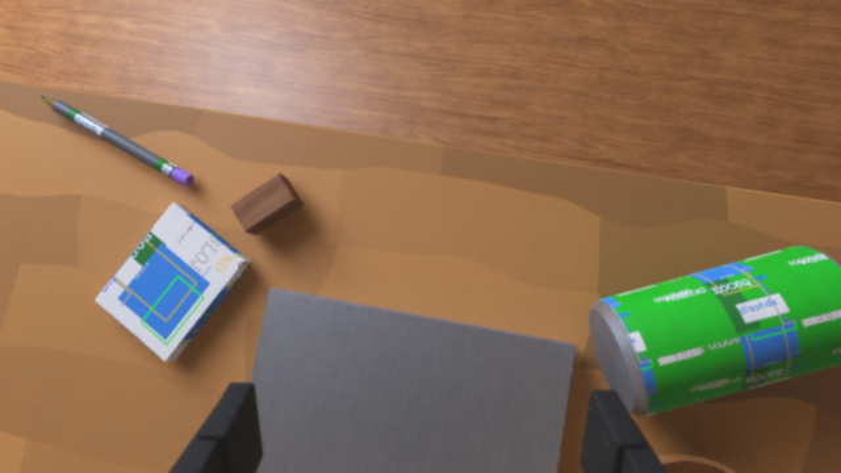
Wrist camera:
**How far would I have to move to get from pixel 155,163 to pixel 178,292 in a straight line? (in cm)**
approximately 9.0 centimeters

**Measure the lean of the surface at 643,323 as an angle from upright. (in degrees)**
approximately 57 deg

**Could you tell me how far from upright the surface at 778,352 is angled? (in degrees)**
approximately 69 deg

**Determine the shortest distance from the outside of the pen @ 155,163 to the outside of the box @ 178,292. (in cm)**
approximately 1.3 centimeters

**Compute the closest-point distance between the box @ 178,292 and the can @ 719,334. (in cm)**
approximately 21.8 centimeters

